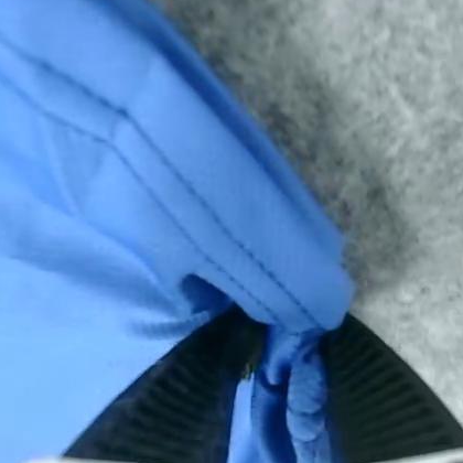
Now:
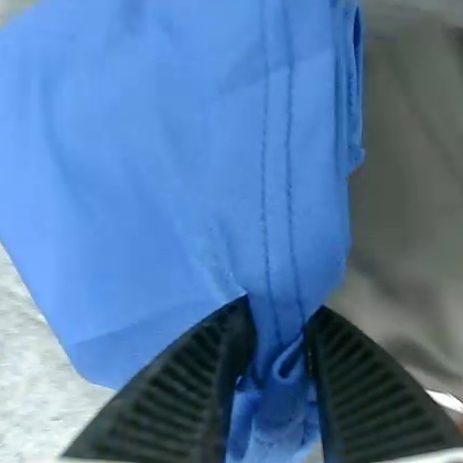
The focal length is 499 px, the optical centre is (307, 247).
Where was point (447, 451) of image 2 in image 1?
on the gripper
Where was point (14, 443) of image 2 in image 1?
out of view
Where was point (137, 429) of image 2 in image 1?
on the gripper
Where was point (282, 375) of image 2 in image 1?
moved
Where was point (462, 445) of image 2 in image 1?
on the gripper
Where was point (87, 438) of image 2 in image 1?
on the gripper
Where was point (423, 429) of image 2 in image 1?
on the gripper
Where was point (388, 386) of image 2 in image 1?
on the gripper
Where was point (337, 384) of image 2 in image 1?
on the gripper
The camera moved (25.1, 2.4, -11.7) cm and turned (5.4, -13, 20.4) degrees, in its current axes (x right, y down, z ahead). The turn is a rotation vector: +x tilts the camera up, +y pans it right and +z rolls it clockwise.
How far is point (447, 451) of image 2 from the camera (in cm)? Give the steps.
In image 1: it moves with the camera, so can't triangulate
Depth ≈ 8.2 cm
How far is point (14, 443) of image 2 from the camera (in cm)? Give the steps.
In image 1: out of view, so can't triangulate
Depth ≈ 28.7 cm
